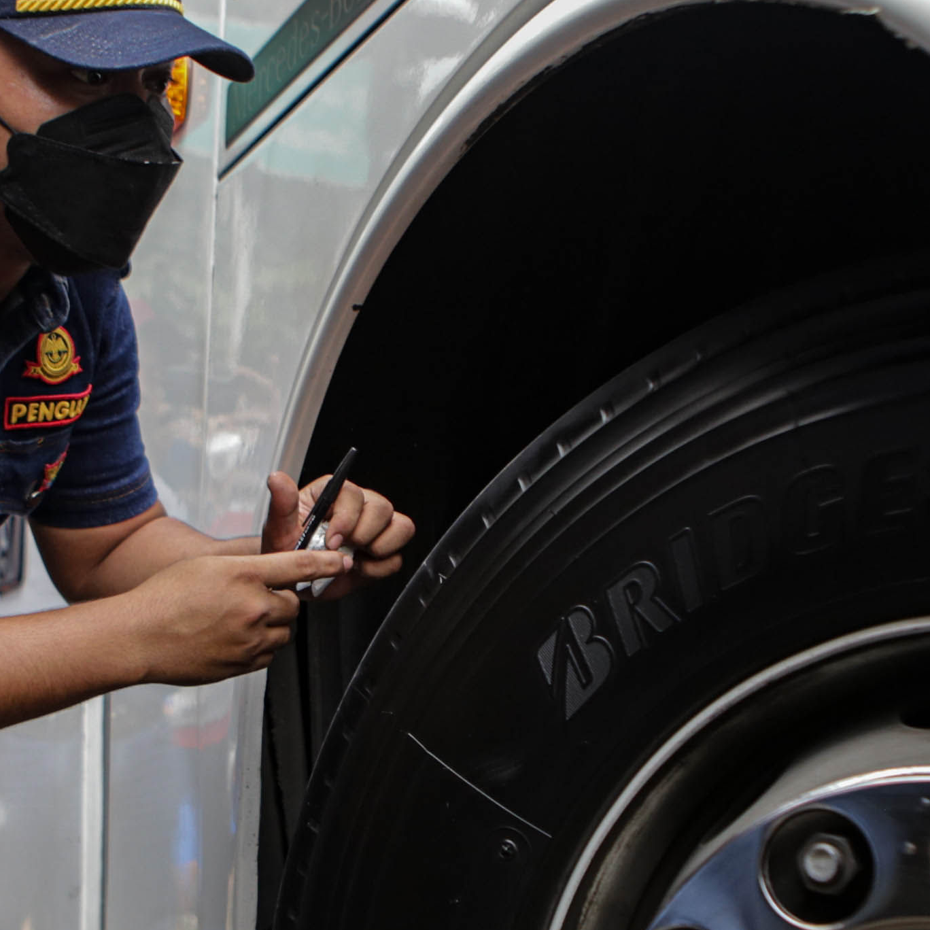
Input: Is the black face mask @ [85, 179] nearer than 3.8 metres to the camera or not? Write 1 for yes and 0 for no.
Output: 1
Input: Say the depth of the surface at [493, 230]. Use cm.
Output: Approximately 167.5 centimetres.
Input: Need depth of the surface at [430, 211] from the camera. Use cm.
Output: Roughly 167.8 centimetres.
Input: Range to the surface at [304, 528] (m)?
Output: 1.704 metres or so.
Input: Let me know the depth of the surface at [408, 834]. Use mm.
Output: Looks like 1512 millimetres.
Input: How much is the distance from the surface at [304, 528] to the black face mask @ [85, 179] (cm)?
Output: Best guess: 26.7 centimetres.
